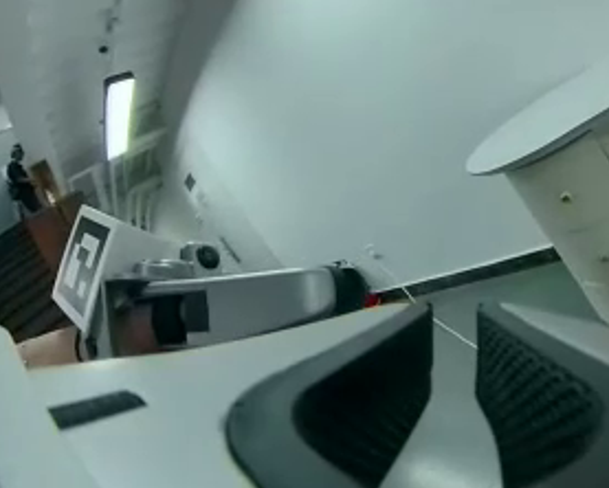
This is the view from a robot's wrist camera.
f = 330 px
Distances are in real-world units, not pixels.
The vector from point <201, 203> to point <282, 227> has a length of 1.4 metres.
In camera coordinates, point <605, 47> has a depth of 0.6 metres.
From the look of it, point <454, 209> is 1.5 metres from the camera.
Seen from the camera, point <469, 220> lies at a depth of 1.5 metres.
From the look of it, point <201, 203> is 3.9 metres from the camera.
